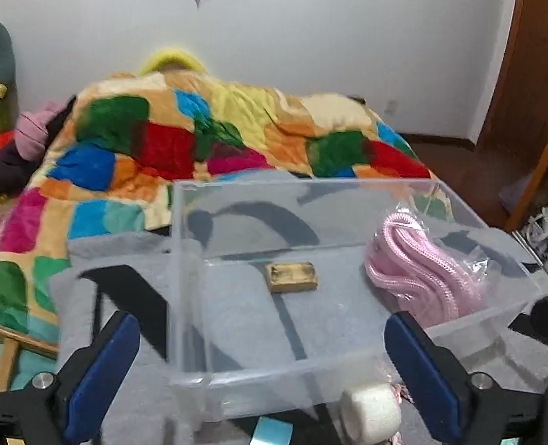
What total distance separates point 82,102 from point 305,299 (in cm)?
63.9

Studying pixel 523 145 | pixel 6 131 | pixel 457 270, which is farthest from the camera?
pixel 523 145

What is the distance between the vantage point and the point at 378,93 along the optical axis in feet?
5.827

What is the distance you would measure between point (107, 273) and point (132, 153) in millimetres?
396

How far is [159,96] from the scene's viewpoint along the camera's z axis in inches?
24.23

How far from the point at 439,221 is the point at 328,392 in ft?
0.699

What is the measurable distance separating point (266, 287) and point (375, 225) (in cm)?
12.5

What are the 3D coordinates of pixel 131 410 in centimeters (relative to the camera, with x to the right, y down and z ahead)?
(-8.8, 11.8, 15.8)

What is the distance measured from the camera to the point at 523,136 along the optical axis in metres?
1.570

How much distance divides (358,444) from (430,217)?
0.238 metres

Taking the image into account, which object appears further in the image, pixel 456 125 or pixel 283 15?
pixel 456 125

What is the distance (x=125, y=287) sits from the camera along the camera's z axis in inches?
9.30

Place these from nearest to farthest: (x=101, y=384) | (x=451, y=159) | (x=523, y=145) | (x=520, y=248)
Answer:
(x=101, y=384) → (x=520, y=248) → (x=523, y=145) → (x=451, y=159)

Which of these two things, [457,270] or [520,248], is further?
[520,248]

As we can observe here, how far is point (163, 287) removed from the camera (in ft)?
0.796

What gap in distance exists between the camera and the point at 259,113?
2.523 feet

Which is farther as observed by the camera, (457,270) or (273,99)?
(273,99)

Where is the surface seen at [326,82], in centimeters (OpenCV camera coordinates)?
(30.2, -80.2, 166.7)

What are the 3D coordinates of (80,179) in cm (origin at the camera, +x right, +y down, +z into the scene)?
(-34.8, -8.0, 49.2)

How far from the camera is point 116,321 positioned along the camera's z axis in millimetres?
93

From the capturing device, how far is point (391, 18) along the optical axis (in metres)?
1.439

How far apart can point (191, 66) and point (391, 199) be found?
1.452 m

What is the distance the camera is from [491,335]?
0.193m
